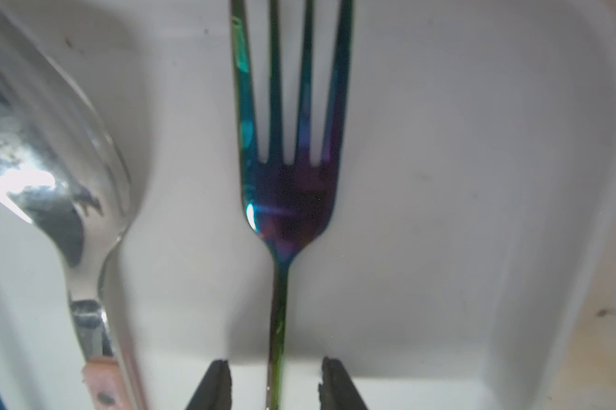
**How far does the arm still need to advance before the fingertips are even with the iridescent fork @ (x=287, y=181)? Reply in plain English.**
0.5 centimeters from the fingertips.

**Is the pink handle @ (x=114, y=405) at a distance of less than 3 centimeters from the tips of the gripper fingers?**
no

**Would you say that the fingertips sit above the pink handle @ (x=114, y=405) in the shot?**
Yes.

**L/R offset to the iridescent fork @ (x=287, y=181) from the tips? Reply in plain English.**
Approximately 0.4 centimeters left.

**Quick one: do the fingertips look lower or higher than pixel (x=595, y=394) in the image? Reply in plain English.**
In the image, the fingertips appear higher than pixel (x=595, y=394).

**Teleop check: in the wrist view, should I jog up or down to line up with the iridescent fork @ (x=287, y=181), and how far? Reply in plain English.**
Looks like 5.4 centimeters up.

